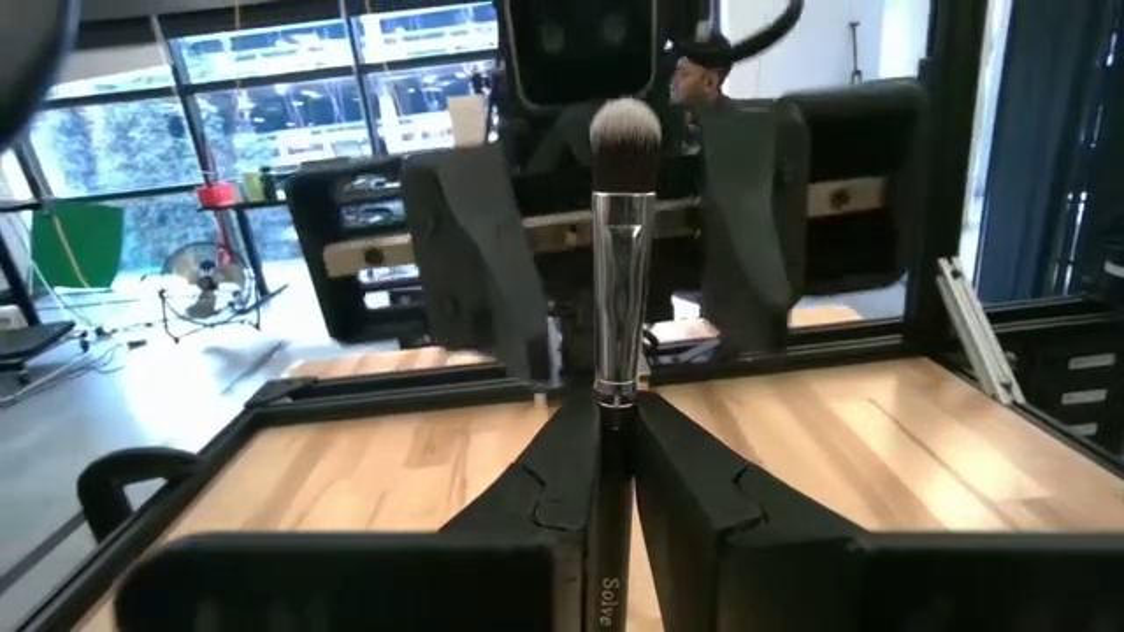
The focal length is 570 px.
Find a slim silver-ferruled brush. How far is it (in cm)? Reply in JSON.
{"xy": [626, 123], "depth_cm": 9.0}
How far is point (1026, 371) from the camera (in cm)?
59.3
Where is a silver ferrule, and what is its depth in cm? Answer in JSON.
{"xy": [622, 209], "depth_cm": 9.3}
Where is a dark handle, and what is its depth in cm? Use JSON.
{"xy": [130, 466], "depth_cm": 49.2}
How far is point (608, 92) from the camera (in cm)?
17.0
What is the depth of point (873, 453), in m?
0.455
